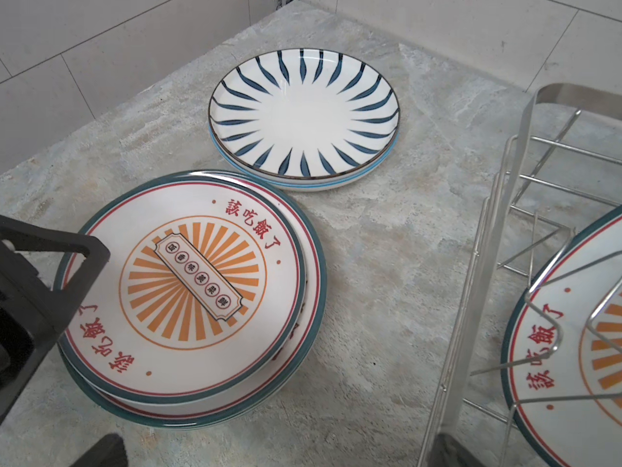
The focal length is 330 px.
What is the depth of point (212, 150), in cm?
36.4
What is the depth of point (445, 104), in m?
0.39
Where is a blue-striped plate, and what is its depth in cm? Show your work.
Location: (303, 108)
Edge pixels: (209, 119), (399, 119)
Apparent size = 399 − 209 = 190 px
Real size ≈ 20.2 cm
Depth = focal length × real size ÷ apparent size = 330 × 20.2 ÷ 190 = 35.1 cm
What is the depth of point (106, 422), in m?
0.23
